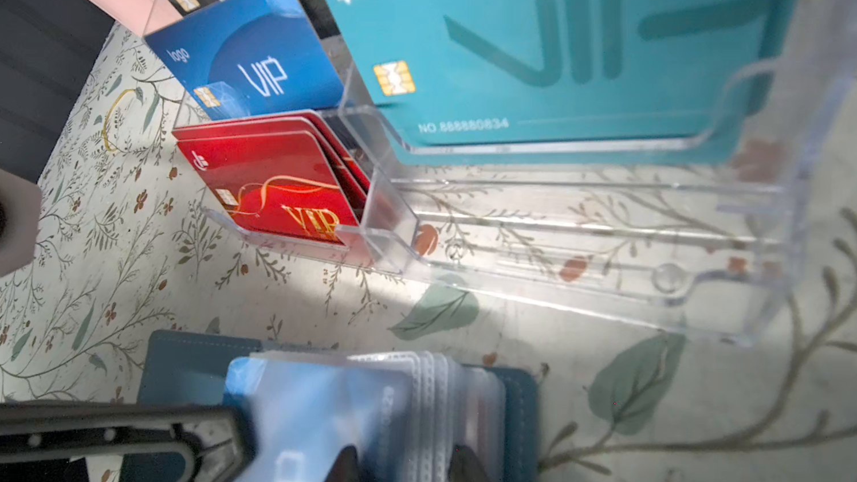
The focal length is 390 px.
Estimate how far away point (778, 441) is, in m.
0.082
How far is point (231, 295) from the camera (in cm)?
19.5
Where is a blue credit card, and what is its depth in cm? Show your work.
Location: (526, 27)
Opposite edges: (345, 38), (775, 38)
Size in pixels = 775 - 345 = 430 px
Real size ≈ 8.8 cm
Depth = focal length · real size / size in pixels = 390 · 8.8 / 430 = 8.0 cm
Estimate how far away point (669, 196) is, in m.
0.107
